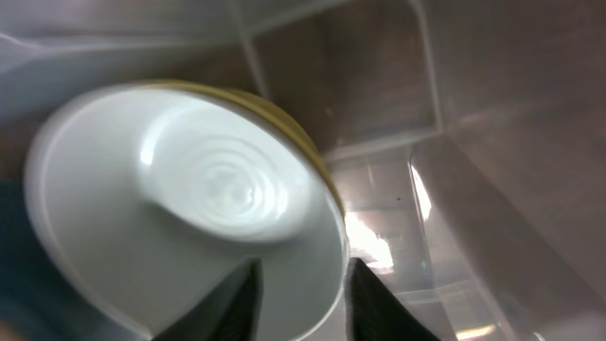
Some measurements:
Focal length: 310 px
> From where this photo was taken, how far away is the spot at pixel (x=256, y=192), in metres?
Looks like 0.154 metres.
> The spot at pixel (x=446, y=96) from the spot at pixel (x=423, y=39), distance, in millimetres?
~28 millimetres
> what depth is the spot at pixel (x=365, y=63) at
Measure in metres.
I'd estimate 0.139 metres.
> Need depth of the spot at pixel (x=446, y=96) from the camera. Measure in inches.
5.5 inches.
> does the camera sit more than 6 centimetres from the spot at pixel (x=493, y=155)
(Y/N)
Y
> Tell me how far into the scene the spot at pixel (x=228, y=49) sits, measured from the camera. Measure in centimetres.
The depth is 14.5 centimetres.
